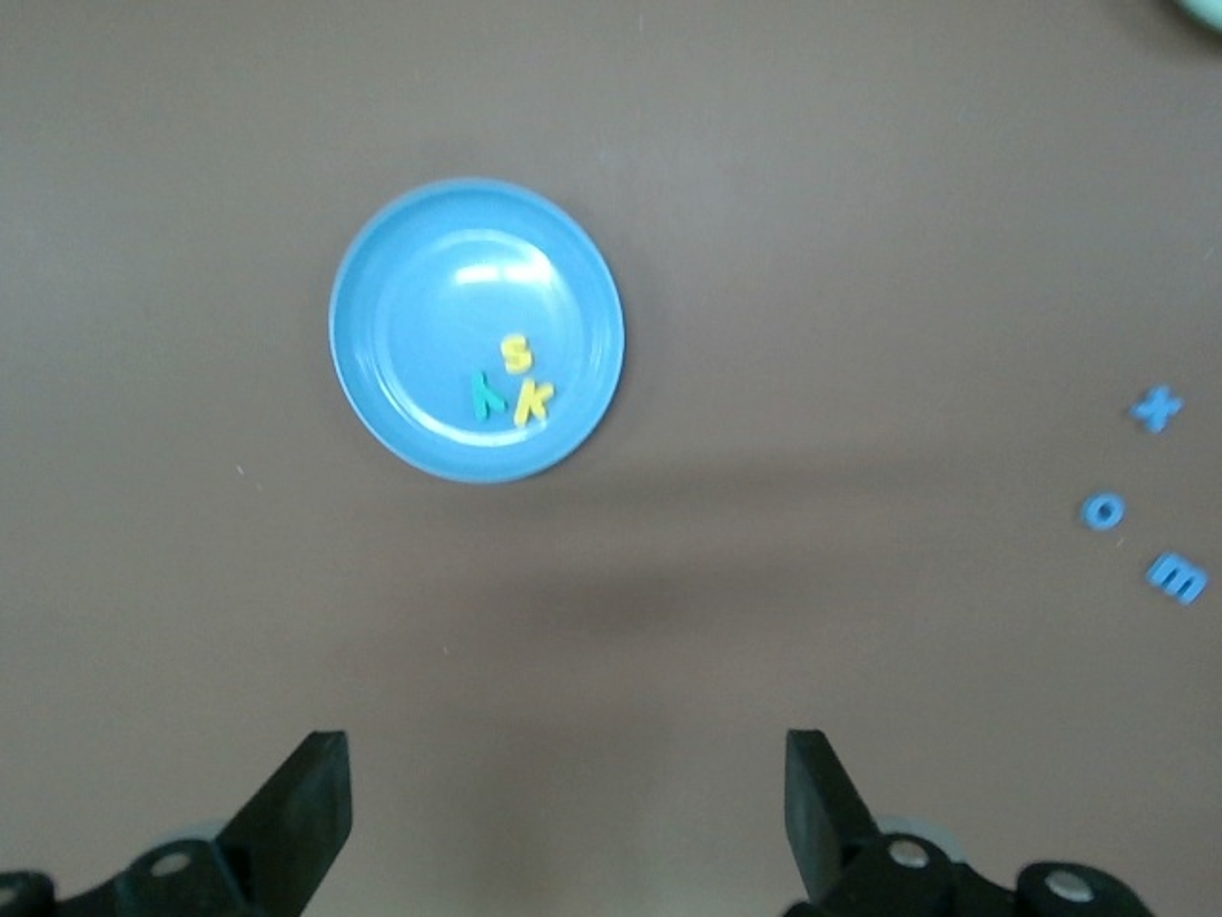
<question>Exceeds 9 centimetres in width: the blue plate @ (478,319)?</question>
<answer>Yes.</answer>
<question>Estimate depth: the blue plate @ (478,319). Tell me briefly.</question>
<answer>I'd estimate 50.8 centimetres.</answer>
